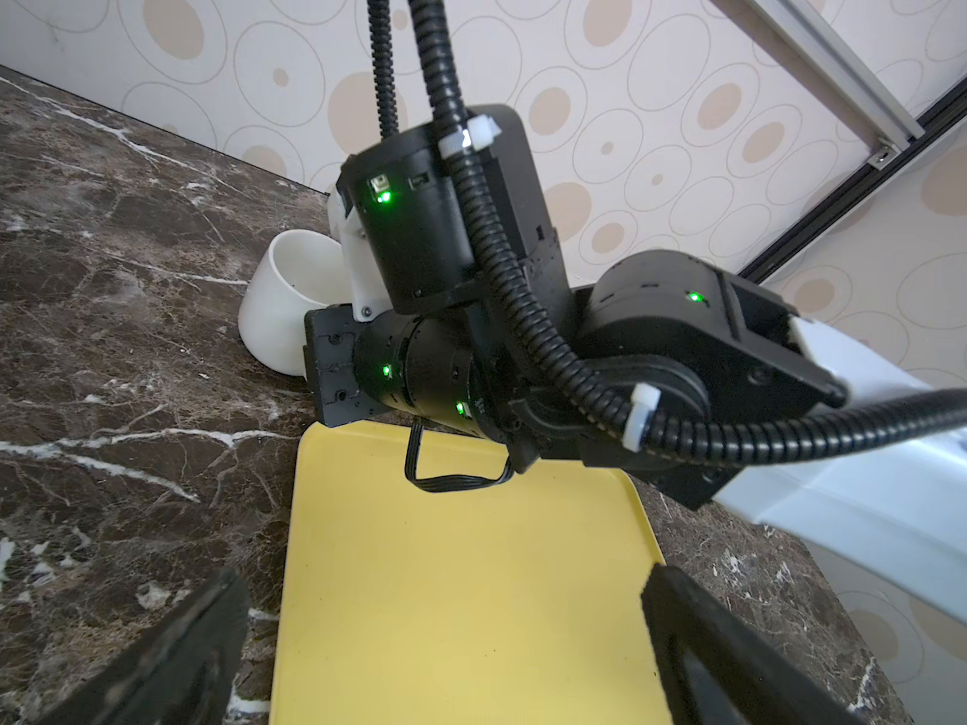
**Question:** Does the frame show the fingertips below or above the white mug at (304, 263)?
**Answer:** below

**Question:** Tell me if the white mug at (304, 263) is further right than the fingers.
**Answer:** no

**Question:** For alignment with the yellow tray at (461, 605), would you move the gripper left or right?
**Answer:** right

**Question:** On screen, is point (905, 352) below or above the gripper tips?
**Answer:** above

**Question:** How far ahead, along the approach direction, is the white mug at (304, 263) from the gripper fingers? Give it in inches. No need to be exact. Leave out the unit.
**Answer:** 12

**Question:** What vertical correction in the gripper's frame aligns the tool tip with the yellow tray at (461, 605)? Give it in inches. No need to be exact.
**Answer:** down 8

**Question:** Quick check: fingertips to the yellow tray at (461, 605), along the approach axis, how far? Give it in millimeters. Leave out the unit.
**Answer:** 139

